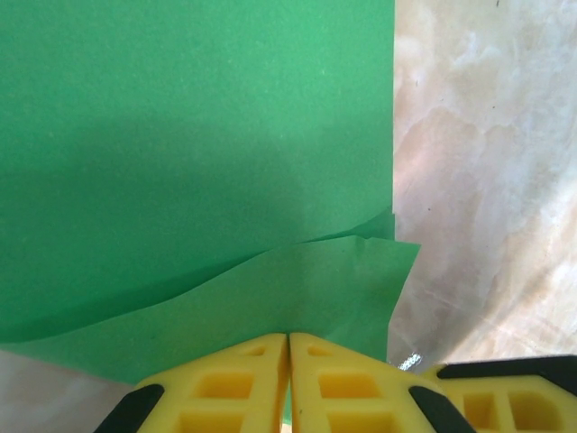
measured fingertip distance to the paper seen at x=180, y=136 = 6.0cm
